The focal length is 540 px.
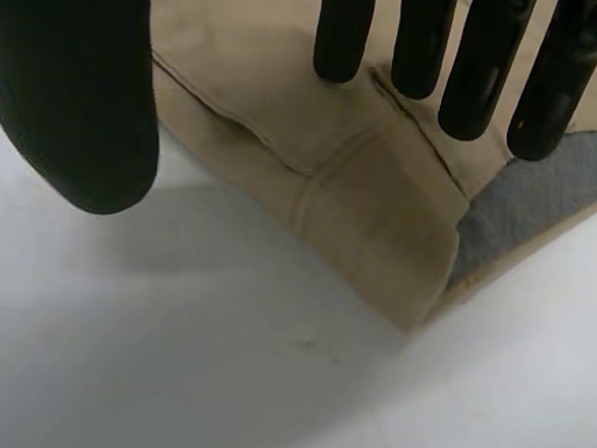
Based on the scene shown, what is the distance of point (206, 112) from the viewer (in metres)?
0.154

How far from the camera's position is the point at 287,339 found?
13.3 cm

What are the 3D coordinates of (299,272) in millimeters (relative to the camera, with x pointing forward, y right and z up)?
(143, 1, -13)

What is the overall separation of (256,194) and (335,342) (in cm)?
4.4

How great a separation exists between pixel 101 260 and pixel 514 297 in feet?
0.405

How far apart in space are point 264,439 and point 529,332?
9.3 cm

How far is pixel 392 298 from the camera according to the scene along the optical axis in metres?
0.147

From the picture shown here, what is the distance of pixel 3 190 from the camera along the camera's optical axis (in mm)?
126

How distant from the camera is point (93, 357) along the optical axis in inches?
4.55

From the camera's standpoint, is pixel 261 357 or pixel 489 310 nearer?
pixel 261 357

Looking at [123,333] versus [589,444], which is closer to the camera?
[123,333]

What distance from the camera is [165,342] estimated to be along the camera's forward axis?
4.81 inches

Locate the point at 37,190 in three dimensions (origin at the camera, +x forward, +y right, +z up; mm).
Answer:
(128, -59, 8)

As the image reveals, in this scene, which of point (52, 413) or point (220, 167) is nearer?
point (52, 413)

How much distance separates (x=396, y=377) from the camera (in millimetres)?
139

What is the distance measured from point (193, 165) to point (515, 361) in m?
0.109

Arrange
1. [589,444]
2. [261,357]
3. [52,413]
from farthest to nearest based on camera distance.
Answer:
1. [589,444]
2. [261,357]
3. [52,413]

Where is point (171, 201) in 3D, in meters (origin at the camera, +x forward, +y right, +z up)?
(0.138, -0.031, 0.006)

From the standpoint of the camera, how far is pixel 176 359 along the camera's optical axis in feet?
0.398

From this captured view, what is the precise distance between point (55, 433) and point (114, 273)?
0.111 ft

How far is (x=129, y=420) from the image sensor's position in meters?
0.112

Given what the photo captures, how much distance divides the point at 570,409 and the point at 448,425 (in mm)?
46

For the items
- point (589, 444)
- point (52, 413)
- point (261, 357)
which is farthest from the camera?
point (589, 444)
